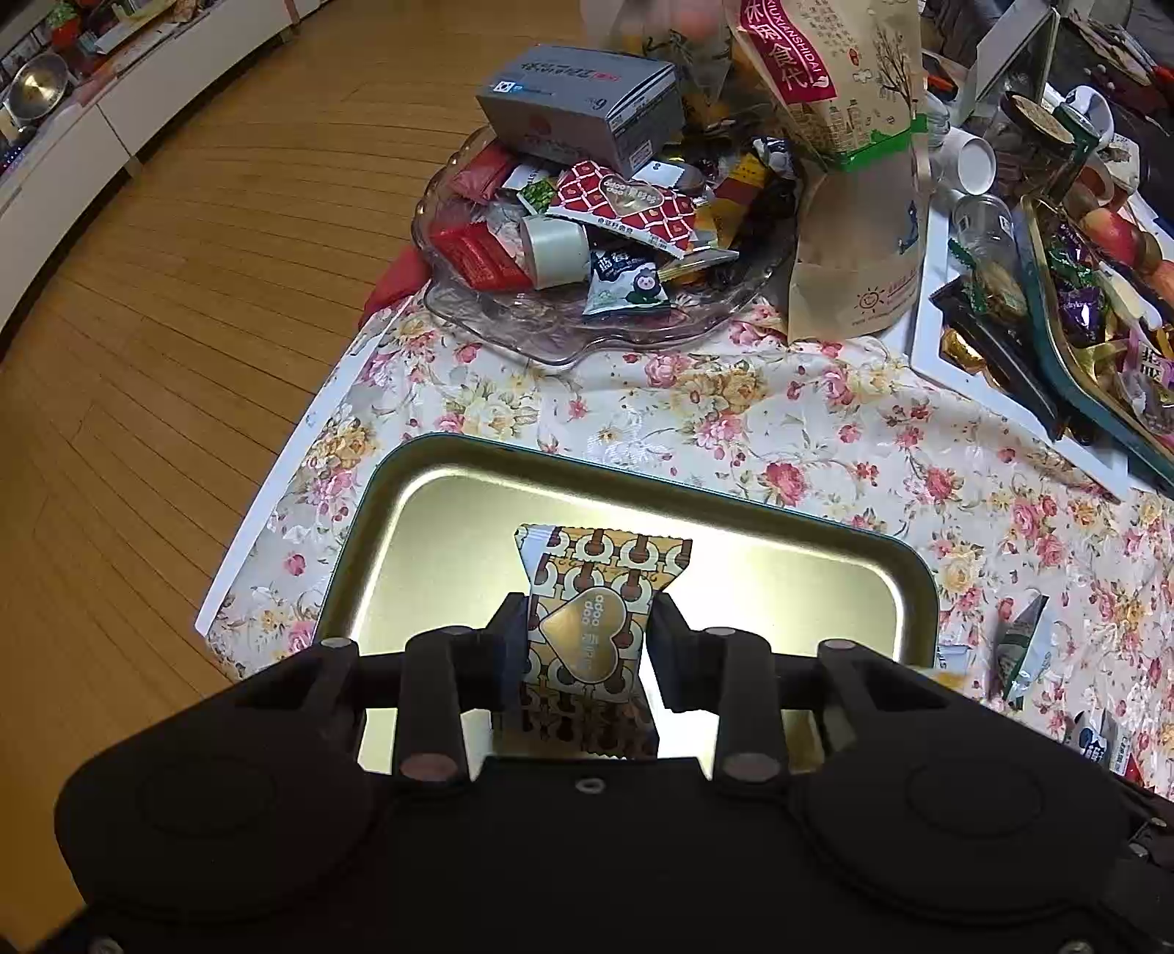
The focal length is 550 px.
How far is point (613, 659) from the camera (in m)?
0.130
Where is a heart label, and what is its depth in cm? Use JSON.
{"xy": [580, 630], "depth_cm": 13.4}
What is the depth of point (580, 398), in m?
0.307
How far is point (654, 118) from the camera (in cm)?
29.6
